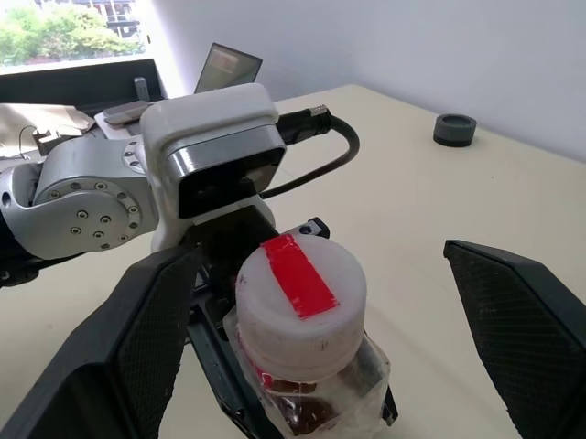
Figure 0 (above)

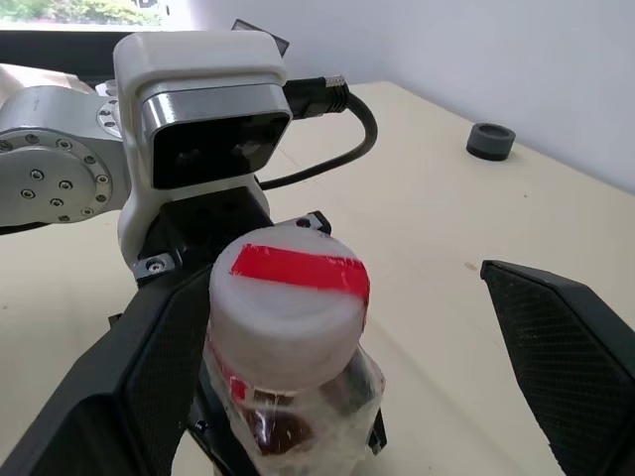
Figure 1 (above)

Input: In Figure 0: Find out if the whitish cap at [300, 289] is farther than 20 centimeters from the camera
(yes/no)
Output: no
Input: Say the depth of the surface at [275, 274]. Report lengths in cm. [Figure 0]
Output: 11.5 centimeters
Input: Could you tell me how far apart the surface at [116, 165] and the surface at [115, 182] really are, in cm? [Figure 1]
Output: 1.1 centimeters
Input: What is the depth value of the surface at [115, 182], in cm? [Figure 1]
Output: 20.5 centimeters
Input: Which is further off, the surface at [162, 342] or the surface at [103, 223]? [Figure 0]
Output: the surface at [103, 223]
